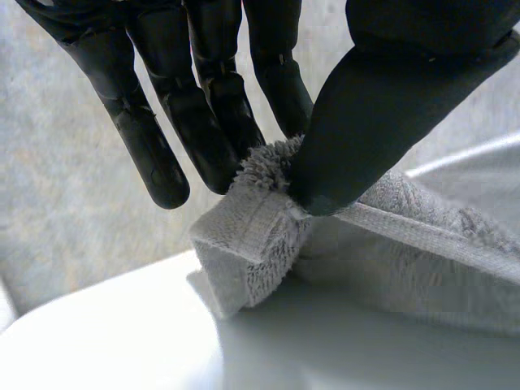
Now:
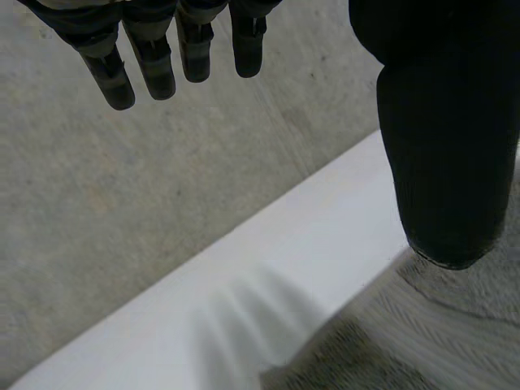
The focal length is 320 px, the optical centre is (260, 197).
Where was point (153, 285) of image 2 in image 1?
[169, 258]
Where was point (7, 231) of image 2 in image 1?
[68, 181]
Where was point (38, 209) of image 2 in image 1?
[96, 169]
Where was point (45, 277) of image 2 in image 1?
[86, 226]
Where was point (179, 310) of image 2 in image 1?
[189, 278]
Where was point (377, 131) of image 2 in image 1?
[399, 175]
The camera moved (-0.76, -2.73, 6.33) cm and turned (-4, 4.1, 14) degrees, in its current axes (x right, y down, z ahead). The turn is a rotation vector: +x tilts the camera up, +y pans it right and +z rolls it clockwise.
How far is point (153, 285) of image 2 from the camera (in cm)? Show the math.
Match in image 1: (169, 258)
Lens distortion: small
With the camera's turn undone = (169, 258) rotated by (4, -4.1, -14) degrees = (160, 259)
Parallax in y = 259 - 285 = -26 px
Pixels from centre = 259 - 197 = 62 px
Depth = (focal length * move down - pixels from centre * move ahead) / parallax = (320 * (-2.73) - 62 * 6.33) / (-26) = (-873.6 - 392.46) / (-26) = -1266.06 / (-26) = 48.7 cm
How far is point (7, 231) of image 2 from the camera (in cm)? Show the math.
Match in image 1: (68, 181)
Lens distortion: small
With the camera's turn undone = (68, 181) rotated by (4, -4.1, -14) degrees = (35, 210)
Parallax in x = 35 - 7 = 28 px
Pixels from centre = 35 - 260 = -225 px
Depth = (focal length * move right - pixels from centre * move ahead) / parallax = (320 * (-0.76) - (-225) * 6.33) / 28 = (-243.2 - (-1424.25)) / 28 = 1181.05 / 28 = 42.2 cm
